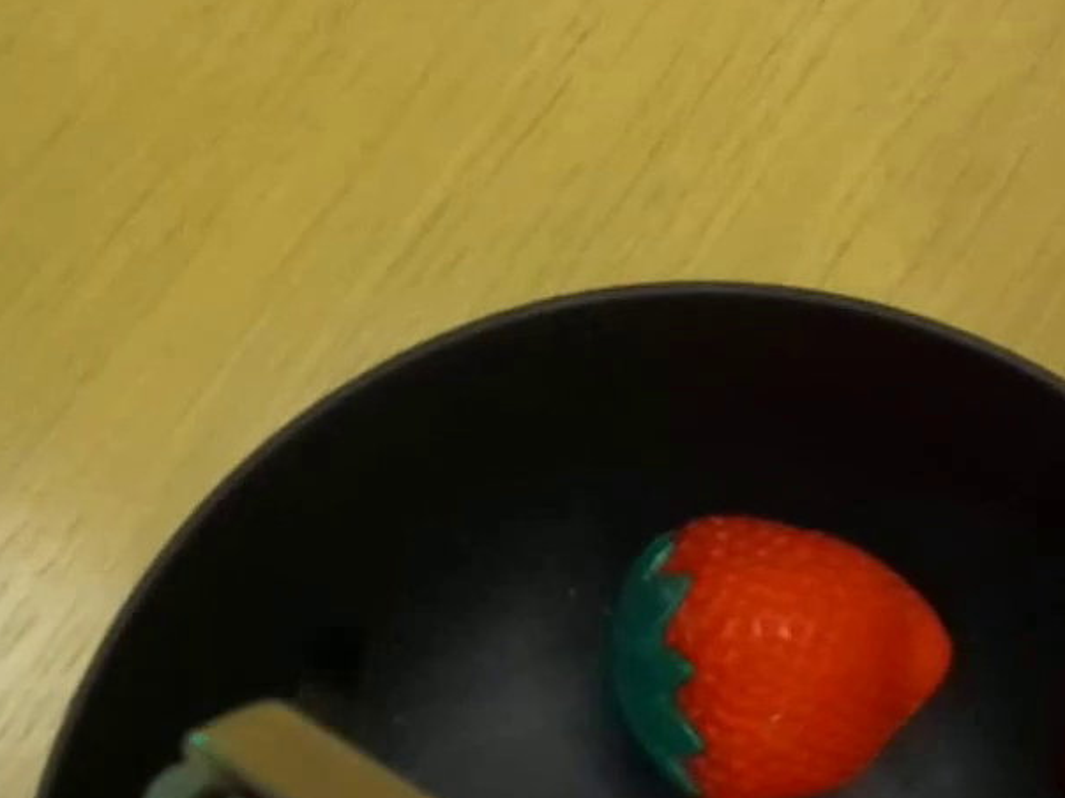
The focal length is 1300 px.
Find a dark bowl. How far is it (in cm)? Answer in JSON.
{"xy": [753, 380], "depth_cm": 18.5}
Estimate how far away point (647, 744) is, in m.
0.203
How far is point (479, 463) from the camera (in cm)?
19.4
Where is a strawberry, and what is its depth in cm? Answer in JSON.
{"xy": [799, 662], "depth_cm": 19.0}
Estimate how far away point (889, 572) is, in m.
0.200
